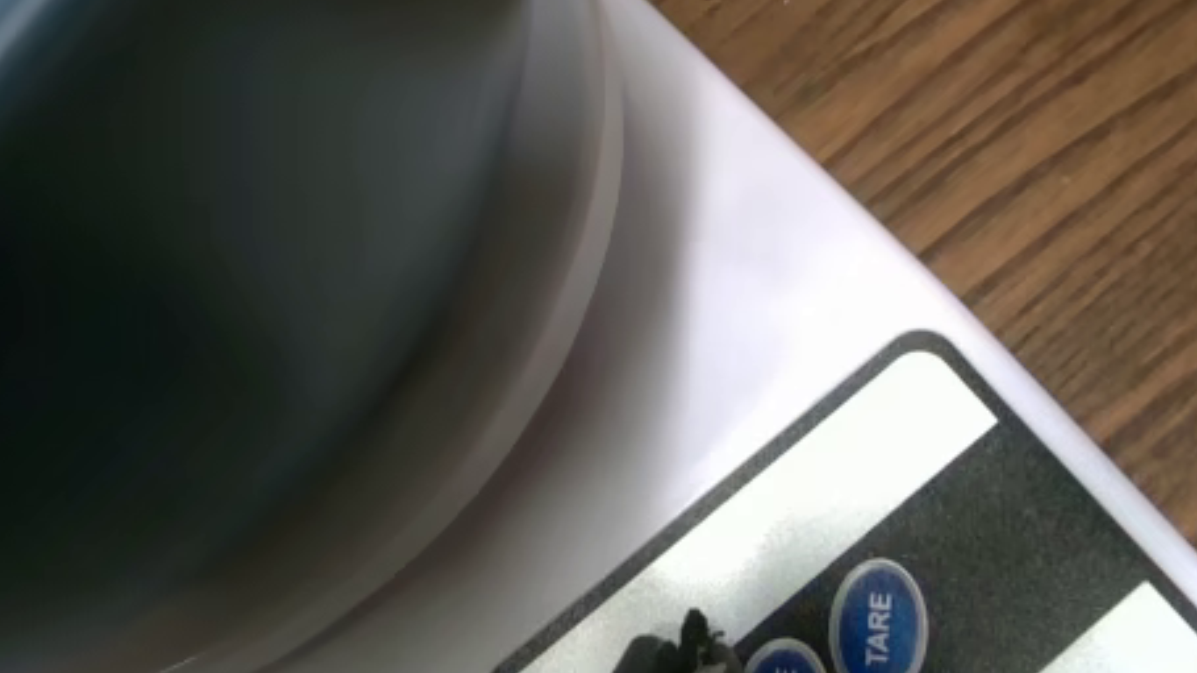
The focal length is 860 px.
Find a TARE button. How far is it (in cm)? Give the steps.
Pixel: (879, 619)
Opposite edges: (830, 630), (927, 630)
Size in pixels = 927 - 830 = 97 px
True size ~ 1.1 cm
Distance from the camera = focal length * true size / size in pixels = 860 * 1.1 / 97 = 9.8 cm
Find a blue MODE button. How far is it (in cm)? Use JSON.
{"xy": [785, 669], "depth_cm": 9.8}
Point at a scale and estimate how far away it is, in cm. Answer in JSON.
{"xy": [798, 466], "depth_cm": 10.3}
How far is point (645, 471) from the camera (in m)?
0.105
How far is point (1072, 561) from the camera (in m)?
0.097
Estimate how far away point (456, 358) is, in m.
0.101
